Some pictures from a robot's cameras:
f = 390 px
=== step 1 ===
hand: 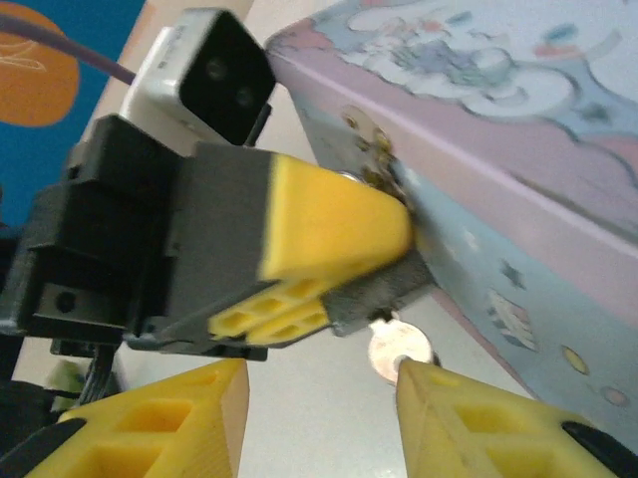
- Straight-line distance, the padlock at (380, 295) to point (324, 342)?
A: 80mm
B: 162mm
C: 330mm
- B
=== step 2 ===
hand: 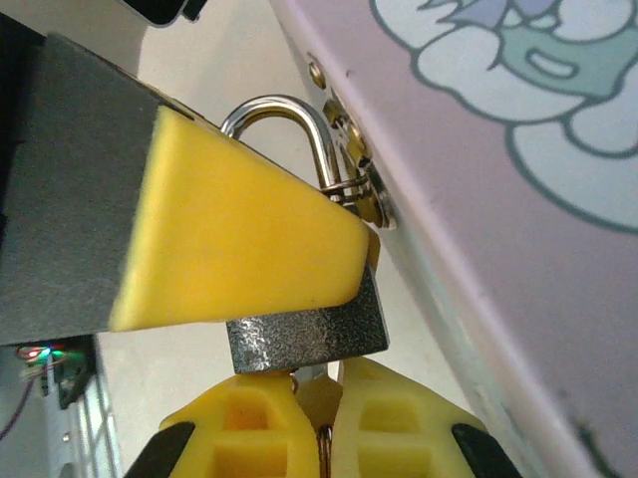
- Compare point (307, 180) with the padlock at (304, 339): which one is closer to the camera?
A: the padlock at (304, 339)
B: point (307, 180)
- A
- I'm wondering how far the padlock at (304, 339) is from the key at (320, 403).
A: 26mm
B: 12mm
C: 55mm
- B
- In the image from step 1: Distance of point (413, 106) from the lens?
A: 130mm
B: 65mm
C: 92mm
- C
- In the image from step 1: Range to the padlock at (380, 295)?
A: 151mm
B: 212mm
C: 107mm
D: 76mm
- C
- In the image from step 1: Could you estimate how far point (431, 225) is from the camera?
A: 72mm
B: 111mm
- B
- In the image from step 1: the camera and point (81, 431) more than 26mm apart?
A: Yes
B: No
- A
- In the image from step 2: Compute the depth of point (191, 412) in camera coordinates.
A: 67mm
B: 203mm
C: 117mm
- A
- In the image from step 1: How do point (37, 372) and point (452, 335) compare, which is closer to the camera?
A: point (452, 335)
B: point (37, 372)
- A
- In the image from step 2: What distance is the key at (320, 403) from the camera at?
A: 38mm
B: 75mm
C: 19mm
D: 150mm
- B
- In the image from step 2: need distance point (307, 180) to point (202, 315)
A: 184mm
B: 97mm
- A
